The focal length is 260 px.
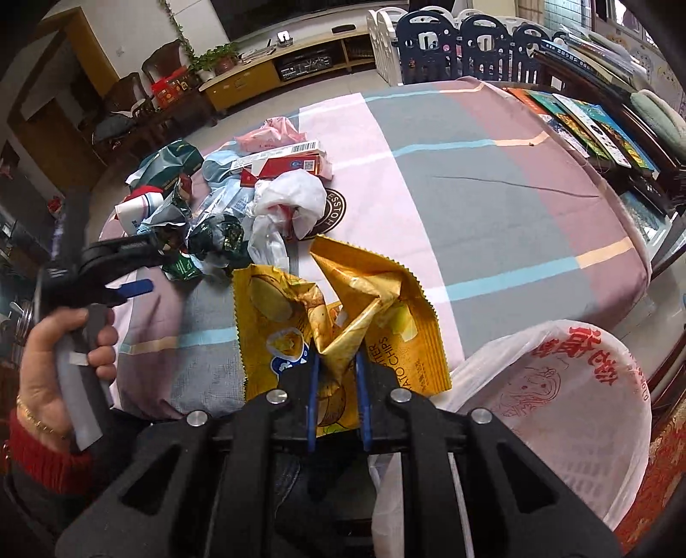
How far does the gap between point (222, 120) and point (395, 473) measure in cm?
253.1

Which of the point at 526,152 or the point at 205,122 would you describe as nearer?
the point at 526,152

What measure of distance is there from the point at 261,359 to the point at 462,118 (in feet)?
1.41

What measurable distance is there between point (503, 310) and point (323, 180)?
0.24 metres

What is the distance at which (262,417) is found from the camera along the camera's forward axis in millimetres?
66

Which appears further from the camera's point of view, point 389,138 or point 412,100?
point 412,100

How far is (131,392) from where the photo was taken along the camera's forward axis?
227 mm

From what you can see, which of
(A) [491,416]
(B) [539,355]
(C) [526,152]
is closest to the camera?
(A) [491,416]

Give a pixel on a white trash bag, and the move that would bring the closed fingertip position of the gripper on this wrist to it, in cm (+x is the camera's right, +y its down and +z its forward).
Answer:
(553,394), offset (23.1, 8.9, 6.6)

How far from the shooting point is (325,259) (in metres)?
0.13

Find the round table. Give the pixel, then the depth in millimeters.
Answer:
(492, 193), 248 millimeters

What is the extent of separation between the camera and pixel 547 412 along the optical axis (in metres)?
0.21

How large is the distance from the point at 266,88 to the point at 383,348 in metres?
2.35

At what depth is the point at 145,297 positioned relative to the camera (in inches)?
11.81

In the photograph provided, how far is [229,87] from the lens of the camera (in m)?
1.62

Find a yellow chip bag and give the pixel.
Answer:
[343, 317]

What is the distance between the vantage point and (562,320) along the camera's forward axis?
156 mm

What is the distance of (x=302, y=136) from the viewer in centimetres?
32.8

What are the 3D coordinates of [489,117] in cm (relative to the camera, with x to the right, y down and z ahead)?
(24.4, -26.3, 32.1)

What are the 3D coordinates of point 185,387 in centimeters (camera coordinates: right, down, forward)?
(-15.8, 11.1, 22.0)
